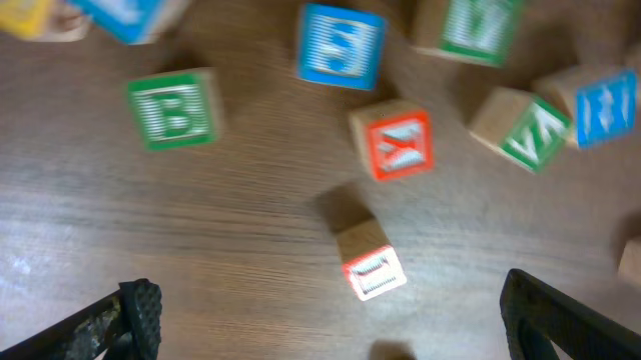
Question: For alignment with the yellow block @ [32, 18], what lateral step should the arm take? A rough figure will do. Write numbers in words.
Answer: Left ten centimetres.

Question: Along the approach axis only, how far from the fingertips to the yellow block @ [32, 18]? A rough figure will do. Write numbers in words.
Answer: Six centimetres.

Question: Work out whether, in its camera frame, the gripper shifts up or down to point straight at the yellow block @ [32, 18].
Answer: Up.

